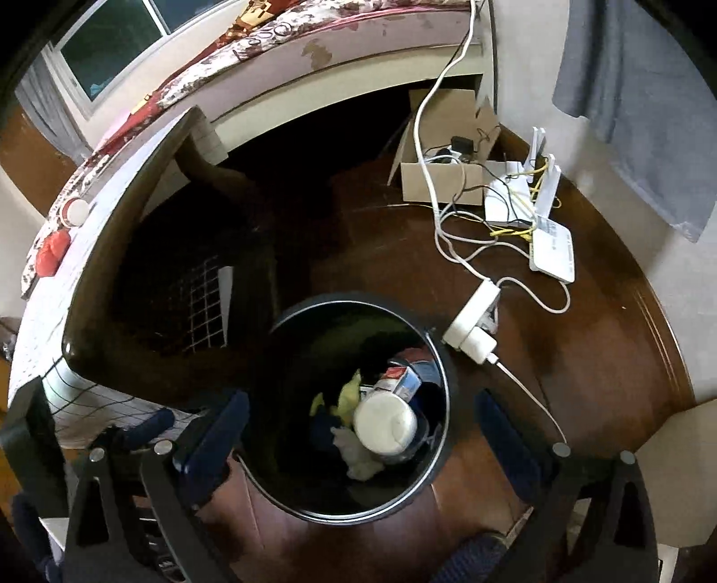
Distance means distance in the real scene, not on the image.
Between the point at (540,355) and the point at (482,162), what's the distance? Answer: Roughly 439 mm.
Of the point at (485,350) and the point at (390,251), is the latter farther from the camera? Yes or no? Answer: Yes.
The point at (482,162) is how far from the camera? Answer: Roughly 527 mm.
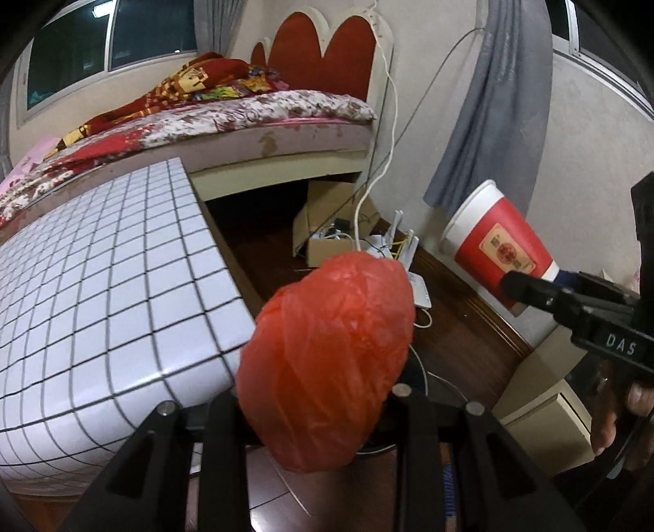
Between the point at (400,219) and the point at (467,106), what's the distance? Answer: Roughly 542 mm.
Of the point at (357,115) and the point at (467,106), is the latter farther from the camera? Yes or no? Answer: No.
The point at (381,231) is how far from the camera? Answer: Roughly 1050 mm.
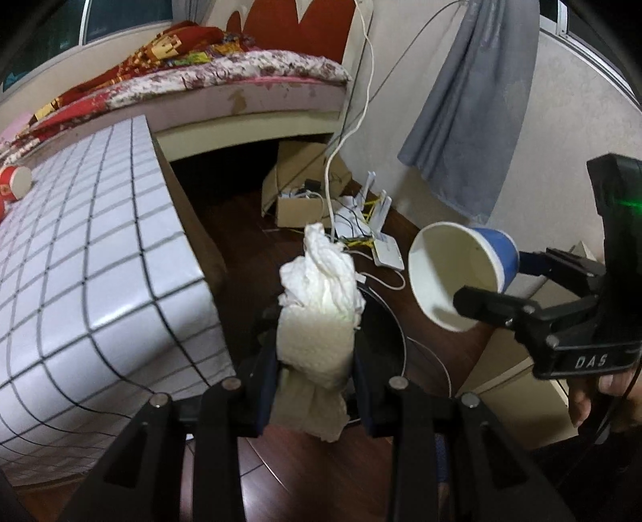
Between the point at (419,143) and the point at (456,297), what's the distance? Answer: Roughly 576 mm.
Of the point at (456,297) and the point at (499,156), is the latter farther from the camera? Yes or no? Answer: Yes.
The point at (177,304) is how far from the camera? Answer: Roughly 116 mm.
